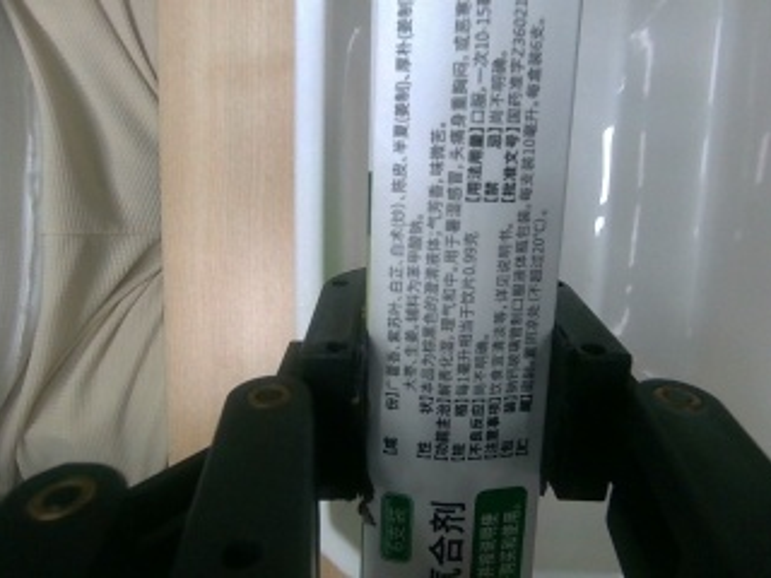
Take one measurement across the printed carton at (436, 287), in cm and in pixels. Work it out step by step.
Real size: about 2.9 cm
Edges: (367, 286), (558, 291)
Size in pixels = sqrt((558 - 367)^2 + (291 - 286)^2) = 191 px
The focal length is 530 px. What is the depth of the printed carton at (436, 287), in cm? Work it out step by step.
Distance = focal length * real size / size in pixels = 530 * 2.9 / 191 = 8.0 cm
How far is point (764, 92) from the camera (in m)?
0.242
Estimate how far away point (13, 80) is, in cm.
27.9
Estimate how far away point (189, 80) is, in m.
0.254
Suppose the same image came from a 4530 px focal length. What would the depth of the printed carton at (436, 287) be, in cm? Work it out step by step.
Distance = focal length * real size / size in pixels = 4530 * 2.9 / 191 = 68.8 cm
